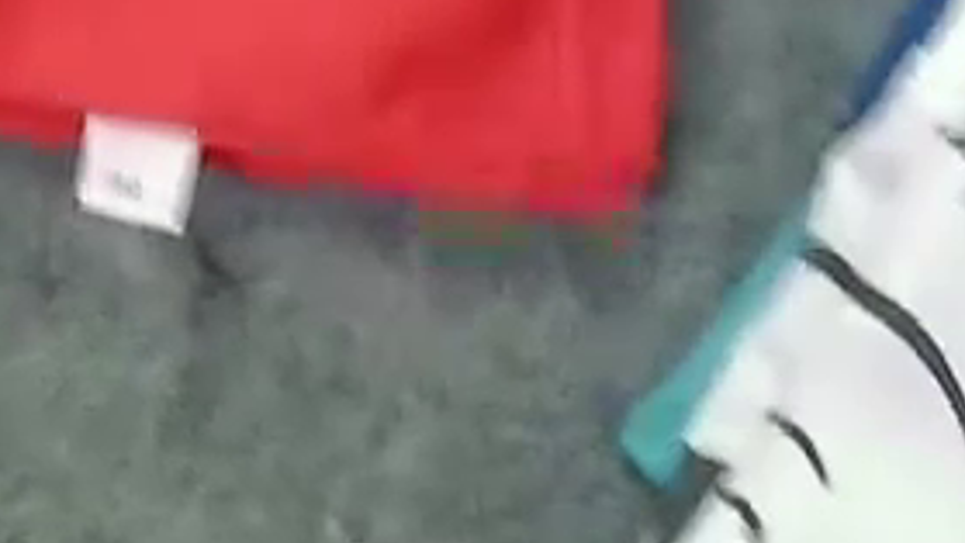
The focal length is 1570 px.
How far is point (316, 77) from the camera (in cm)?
23.0
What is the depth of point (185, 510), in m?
0.257
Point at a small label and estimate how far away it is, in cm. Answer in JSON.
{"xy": [136, 171], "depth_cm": 22.8}
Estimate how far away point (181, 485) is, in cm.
25.6
